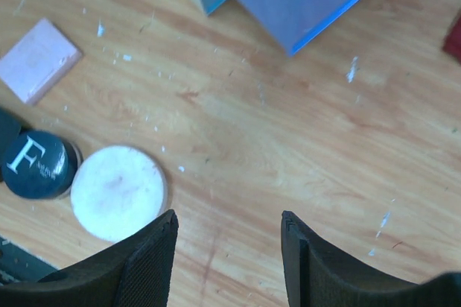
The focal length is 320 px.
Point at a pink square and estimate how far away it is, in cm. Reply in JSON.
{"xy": [42, 56], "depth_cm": 31.1}
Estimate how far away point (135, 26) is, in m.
0.320
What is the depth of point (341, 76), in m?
0.301
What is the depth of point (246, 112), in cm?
30.4
